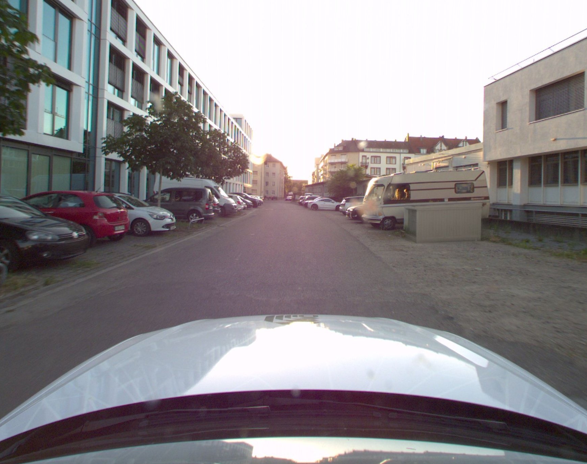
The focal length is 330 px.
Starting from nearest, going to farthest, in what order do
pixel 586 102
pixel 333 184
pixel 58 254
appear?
pixel 58 254, pixel 586 102, pixel 333 184

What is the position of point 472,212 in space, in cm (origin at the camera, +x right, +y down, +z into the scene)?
(666, -73, 1242)

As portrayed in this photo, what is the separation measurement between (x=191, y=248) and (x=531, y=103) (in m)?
18.6

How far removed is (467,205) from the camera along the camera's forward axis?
15.1 m

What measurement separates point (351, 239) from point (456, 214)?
4.21m

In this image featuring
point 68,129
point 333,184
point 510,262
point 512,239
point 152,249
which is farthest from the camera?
point 333,184

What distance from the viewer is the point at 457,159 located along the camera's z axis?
2408 centimetres

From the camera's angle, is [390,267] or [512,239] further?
[512,239]

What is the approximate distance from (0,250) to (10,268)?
1.24 ft

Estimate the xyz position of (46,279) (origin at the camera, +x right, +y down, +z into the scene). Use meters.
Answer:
(-4.19, 0.78, 5.62)

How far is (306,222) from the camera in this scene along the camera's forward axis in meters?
19.0

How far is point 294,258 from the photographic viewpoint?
821 centimetres

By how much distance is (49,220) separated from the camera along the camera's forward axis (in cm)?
684

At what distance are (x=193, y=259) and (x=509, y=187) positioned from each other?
64.9 ft

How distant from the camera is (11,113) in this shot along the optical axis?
17.2 ft

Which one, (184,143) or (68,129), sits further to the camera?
(68,129)

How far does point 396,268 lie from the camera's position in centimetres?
732

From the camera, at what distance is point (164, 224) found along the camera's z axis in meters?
11.6

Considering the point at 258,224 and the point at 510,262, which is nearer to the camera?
the point at 510,262

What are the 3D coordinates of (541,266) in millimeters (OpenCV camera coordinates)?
(5530, 725, 7629)

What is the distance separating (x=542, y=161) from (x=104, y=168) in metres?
24.5

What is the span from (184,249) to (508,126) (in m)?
19.1

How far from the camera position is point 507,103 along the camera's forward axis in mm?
18989
